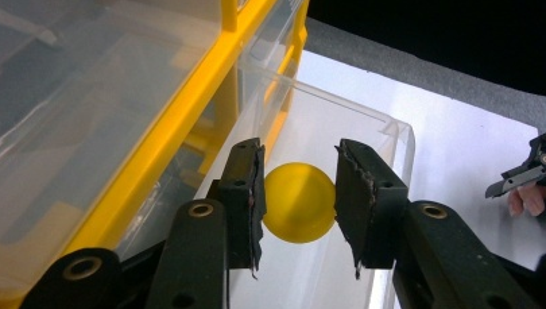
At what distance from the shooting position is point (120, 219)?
0.291ft

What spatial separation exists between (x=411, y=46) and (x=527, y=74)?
0.440 metres

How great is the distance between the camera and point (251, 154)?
0.306 ft

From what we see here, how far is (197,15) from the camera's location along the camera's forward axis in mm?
103

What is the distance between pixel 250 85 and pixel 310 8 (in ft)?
4.237

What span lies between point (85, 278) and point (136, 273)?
0.013m

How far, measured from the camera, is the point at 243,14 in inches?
5.33

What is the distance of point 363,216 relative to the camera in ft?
0.254

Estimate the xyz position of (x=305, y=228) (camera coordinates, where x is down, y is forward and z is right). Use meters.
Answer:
(0.025, 0.097, 0.011)

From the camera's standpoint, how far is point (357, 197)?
8.1 cm

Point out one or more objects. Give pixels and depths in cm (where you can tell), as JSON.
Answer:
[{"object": "clear drawer", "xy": [390, 127]}, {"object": "yellow ball", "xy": [299, 201], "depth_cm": 9.7}]

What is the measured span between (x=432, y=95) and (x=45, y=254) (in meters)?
0.462

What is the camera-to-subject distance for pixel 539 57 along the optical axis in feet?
3.493

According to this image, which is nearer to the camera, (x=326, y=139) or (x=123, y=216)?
(x=123, y=216)

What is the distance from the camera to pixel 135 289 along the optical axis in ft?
0.201

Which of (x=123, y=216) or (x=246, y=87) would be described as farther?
(x=246, y=87)

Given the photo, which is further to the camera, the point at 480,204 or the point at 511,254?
the point at 480,204

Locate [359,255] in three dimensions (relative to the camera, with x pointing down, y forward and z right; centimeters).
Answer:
(2.7, 7.8, 2.3)
